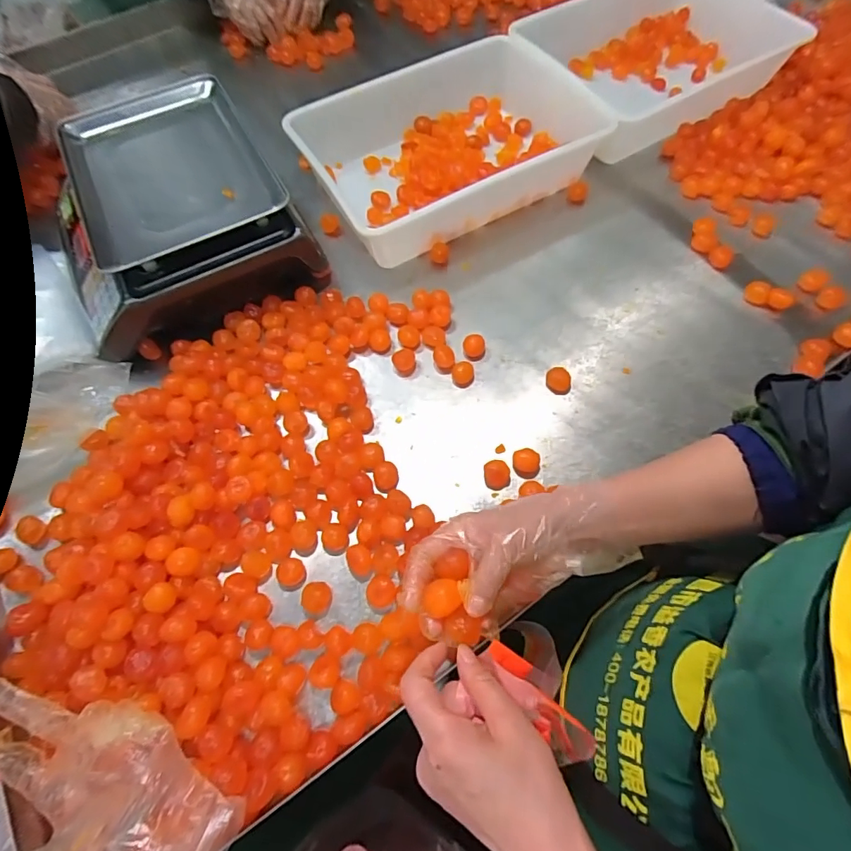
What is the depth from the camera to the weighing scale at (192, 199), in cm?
66.0
